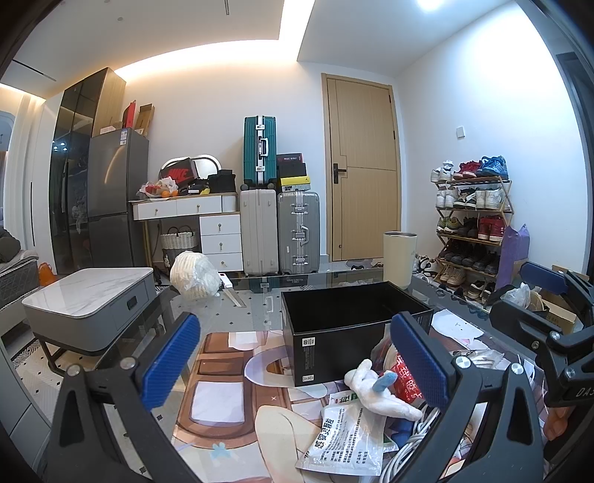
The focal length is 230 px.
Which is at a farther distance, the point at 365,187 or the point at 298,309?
the point at 365,187

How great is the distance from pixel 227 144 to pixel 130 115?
45.34 inches

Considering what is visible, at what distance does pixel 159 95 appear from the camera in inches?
69.98

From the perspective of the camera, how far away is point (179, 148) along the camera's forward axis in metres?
1.96

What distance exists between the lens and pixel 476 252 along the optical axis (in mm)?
1309

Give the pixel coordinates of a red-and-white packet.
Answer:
(404,378)

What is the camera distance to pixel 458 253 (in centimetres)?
144.9

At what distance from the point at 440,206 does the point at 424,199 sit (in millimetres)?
643

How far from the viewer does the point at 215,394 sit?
0.657 ft

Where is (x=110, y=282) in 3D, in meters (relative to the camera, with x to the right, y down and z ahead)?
(-0.804, 0.156, 0.745)

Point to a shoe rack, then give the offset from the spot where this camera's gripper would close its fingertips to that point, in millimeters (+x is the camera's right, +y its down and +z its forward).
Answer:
(472, 226), offset (1282, -181, 1159)

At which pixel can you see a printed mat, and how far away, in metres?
[222,401], 0.192 metres

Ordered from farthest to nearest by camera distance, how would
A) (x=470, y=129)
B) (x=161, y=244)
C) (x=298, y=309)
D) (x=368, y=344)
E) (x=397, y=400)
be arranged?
(x=161, y=244) → (x=470, y=129) → (x=298, y=309) → (x=368, y=344) → (x=397, y=400)

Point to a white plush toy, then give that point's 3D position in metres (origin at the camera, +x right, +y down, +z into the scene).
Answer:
(375, 389), at (0.067, 0.119, 0.155)

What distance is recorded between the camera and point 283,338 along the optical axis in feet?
1.06

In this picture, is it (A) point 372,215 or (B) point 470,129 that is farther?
(A) point 372,215

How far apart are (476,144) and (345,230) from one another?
5.234ft

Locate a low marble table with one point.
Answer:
(88, 297)

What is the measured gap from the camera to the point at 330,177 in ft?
7.42

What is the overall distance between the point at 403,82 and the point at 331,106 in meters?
1.03

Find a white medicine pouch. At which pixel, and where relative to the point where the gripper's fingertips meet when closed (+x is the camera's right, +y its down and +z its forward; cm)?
[345, 438], offset (4.0, 11.7, 0.0)

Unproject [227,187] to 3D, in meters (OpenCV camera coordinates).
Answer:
(-0.555, -0.486, 1.755)

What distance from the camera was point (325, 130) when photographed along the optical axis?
2155 mm
